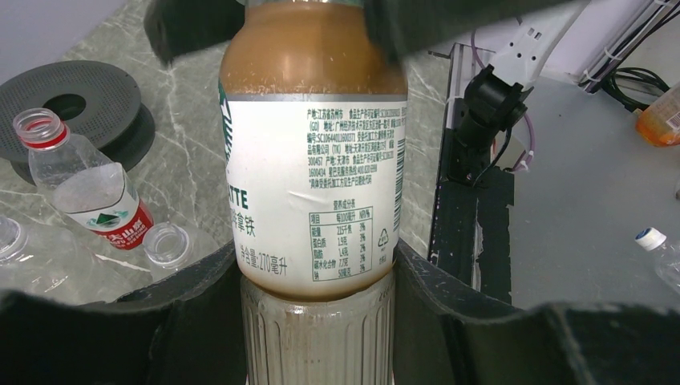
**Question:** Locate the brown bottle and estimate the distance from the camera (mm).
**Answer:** (313, 160), 77 mm

